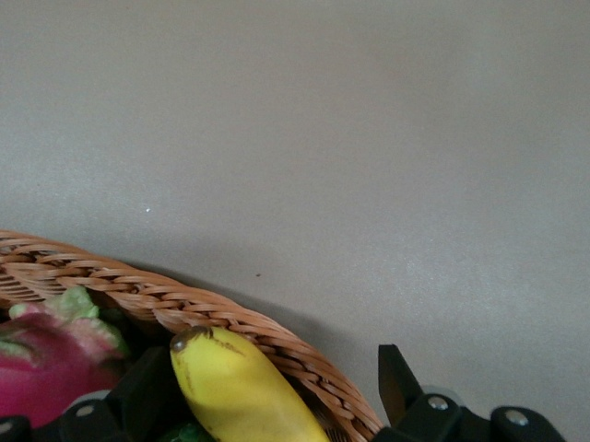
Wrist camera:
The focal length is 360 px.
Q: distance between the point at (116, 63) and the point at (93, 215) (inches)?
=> 4.2
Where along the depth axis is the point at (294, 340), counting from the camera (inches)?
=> 6.3
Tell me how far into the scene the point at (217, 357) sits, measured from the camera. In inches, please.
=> 5.2
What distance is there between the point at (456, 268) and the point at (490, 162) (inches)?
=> 3.0
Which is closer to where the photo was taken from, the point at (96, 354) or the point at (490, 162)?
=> point at (96, 354)
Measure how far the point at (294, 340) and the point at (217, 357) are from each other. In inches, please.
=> 1.6
